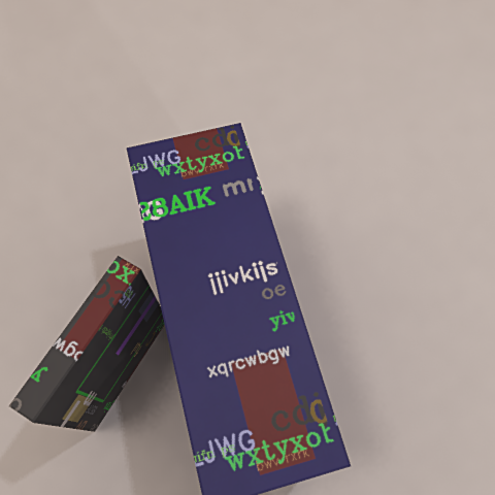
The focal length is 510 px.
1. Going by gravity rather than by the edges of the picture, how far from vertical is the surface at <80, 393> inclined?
Around 0 degrees.
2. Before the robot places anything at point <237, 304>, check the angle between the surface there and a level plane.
Around 0 degrees.
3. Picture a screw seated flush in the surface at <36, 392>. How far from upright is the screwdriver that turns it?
Around 0 degrees.
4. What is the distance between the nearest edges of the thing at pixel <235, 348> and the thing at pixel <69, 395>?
Around 0.6 cm.
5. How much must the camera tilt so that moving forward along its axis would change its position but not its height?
Around 68 degrees.
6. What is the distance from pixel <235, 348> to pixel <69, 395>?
Around 8.0 cm.
